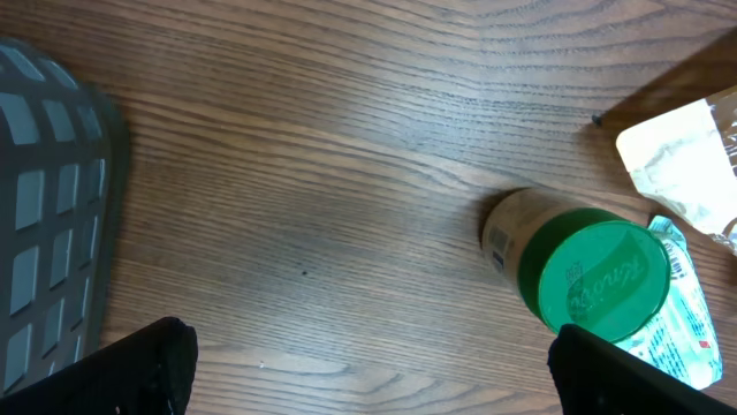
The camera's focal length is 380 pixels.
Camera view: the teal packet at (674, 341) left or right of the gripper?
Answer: Right.
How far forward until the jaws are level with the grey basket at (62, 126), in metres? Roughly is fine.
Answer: Roughly 0.09 metres.
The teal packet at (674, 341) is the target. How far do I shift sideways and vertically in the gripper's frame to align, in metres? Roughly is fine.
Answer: Right: 0.20 metres; down: 0.12 metres.
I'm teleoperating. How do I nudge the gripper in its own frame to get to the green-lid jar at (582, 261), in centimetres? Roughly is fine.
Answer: Right: 10 centimetres; down: 3 centimetres; forward: 8 centimetres.
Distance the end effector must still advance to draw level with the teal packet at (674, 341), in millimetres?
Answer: Roughly 114 millimetres.
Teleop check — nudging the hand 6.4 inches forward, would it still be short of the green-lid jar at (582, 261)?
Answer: No.
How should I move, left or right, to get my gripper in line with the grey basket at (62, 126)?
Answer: Left.
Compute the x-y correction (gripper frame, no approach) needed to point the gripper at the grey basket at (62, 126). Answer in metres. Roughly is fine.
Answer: Left: 0.13 metres; up: 0.03 metres.
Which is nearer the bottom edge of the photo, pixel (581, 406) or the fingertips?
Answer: Pixel (581, 406).
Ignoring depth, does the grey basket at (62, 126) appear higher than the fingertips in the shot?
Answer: Yes.
